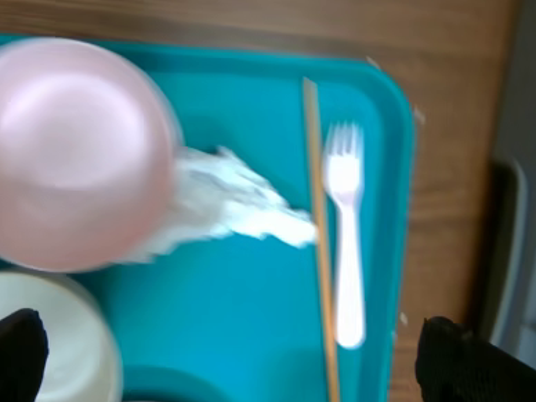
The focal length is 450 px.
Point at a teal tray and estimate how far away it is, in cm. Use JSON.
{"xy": [212, 310], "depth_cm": 30.5}
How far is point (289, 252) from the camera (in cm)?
30.8
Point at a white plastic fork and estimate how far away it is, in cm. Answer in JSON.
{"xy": [344, 147], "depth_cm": 30.0}
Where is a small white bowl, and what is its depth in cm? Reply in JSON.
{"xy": [80, 393], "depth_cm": 28.3}
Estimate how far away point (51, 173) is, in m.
0.267
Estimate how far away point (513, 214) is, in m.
0.307
